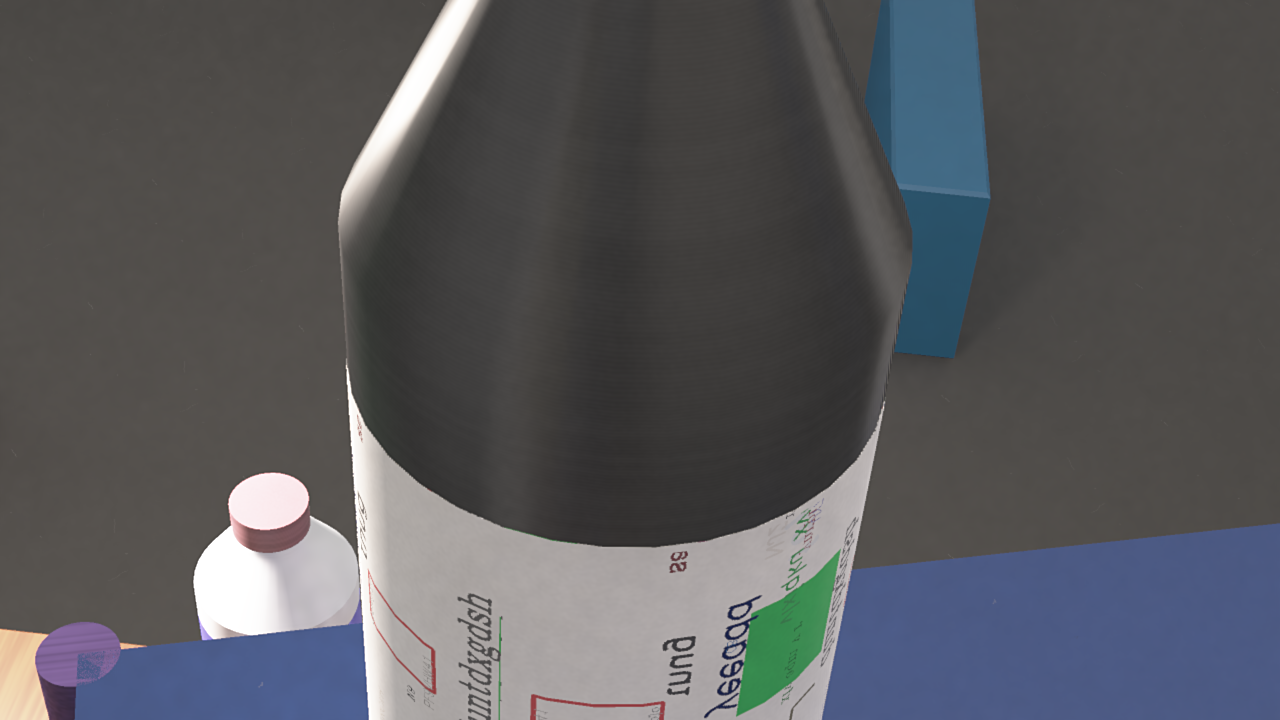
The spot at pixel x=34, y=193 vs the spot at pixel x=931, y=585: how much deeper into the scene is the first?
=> 172.6 cm
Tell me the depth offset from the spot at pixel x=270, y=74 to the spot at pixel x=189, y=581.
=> -64.7 cm
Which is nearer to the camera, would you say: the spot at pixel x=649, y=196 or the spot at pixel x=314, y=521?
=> the spot at pixel x=649, y=196
